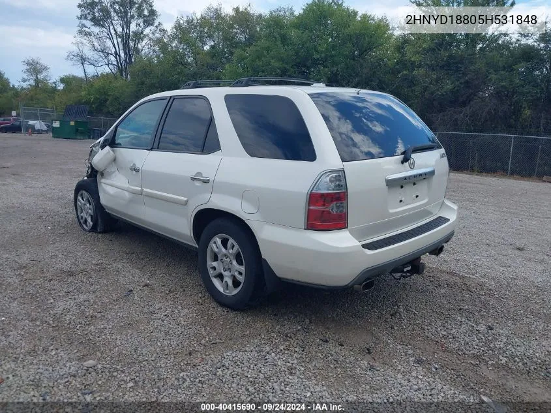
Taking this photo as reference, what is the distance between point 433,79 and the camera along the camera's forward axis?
18781mm

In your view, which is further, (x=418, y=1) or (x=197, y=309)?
(x=418, y=1)

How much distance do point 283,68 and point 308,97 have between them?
19765mm

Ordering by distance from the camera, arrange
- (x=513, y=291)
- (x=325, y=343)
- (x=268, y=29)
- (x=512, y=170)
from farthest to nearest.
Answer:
1. (x=268, y=29)
2. (x=512, y=170)
3. (x=513, y=291)
4. (x=325, y=343)

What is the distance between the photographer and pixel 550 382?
3.05 metres

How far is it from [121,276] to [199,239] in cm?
108

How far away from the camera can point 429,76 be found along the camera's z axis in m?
19.0

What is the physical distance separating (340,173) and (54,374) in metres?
2.32

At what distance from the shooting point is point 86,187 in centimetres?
602

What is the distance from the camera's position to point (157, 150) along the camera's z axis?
468 centimetres

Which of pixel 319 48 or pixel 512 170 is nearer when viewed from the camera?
pixel 512 170

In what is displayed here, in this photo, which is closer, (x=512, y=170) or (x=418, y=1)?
(x=512, y=170)

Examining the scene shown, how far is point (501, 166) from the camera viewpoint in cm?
1600

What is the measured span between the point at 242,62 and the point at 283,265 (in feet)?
78.5

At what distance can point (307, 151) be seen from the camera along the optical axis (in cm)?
336

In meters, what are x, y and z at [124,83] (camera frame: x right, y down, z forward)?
(-12.27, -10.00, 37.50)

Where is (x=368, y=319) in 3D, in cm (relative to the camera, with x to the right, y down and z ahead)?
(78, 95, 388)

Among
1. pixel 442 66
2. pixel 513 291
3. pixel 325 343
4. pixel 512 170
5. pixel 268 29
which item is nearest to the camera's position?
pixel 325 343

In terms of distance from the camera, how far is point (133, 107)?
5.31 m

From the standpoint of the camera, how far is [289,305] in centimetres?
409

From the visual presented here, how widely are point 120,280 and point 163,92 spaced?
2.06 meters

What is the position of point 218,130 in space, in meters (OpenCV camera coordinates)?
(-0.50, -0.66, 4.02)

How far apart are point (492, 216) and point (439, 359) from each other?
5.59 meters
